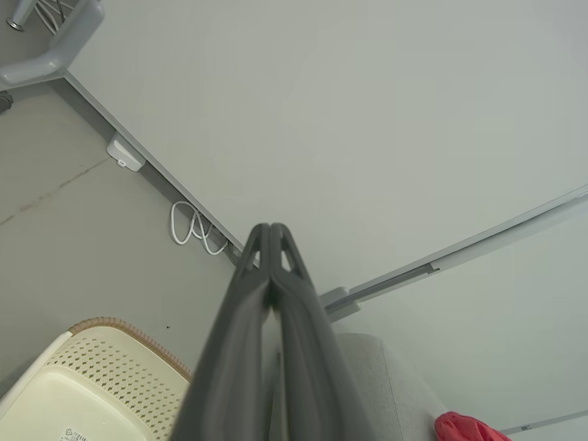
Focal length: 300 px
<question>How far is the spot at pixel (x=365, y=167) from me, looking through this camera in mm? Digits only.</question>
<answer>725</answer>
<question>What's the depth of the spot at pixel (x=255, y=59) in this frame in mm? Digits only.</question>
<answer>601</answer>
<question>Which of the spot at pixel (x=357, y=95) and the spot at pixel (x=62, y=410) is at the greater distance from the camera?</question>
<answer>spot at pixel (x=357, y=95)</answer>
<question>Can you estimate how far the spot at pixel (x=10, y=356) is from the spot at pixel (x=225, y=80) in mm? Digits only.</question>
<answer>605</answer>
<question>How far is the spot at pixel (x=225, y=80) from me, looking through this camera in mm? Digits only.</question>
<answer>626</answer>
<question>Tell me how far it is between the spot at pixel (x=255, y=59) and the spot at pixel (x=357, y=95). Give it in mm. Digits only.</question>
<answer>228</answer>
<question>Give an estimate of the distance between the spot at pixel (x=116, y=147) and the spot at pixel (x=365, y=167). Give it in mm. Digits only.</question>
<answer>619</answer>
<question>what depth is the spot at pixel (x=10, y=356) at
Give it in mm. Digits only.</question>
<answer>387</answer>
